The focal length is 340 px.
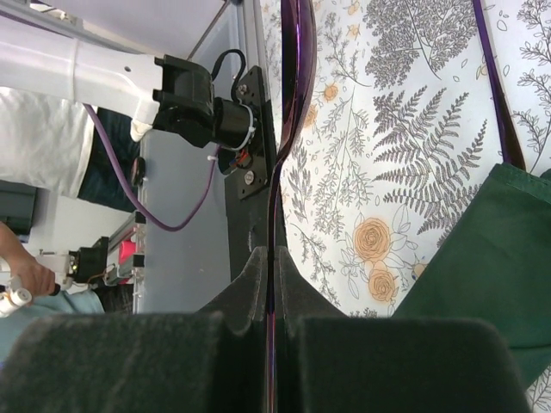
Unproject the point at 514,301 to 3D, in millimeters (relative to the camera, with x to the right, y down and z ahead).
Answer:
(139, 53, 195)

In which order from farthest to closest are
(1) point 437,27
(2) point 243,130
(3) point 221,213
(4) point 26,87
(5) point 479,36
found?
(3) point 221,213 → (2) point 243,130 → (4) point 26,87 → (1) point 437,27 → (5) point 479,36

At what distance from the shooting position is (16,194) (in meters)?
1.884

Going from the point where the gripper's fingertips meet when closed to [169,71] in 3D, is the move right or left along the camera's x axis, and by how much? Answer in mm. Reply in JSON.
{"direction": "left", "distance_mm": 122}

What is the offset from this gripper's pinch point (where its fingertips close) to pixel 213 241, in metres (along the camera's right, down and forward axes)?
(-0.099, 0.031, 0.393)

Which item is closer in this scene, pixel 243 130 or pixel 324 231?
pixel 324 231

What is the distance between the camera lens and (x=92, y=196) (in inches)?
44.66

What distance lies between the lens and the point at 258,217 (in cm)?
45.3

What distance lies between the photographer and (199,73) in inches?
16.05

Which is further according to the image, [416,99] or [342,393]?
[416,99]

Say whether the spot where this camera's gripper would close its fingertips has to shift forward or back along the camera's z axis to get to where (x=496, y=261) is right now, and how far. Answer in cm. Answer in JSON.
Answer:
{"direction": "forward", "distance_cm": 5.7}

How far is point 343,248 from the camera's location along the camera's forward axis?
33.1 cm

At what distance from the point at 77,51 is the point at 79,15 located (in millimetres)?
397

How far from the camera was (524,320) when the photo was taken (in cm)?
19.0

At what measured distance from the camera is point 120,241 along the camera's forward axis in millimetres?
925

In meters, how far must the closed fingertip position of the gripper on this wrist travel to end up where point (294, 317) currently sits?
0.076

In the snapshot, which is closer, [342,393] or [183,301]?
[342,393]

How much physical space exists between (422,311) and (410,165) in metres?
0.120

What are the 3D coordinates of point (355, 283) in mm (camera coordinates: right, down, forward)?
(74, 68, 315)

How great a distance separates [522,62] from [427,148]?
0.082 meters

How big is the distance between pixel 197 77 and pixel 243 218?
19.5 cm

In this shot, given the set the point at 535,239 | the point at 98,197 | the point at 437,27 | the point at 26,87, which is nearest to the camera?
the point at 535,239

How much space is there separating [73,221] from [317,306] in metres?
2.257

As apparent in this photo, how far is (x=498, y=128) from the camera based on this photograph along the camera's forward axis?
0.237 m

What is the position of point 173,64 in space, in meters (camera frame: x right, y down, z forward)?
(-0.119, -0.169, 0.391)

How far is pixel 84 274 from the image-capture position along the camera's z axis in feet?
3.245

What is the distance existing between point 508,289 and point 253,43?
488 mm
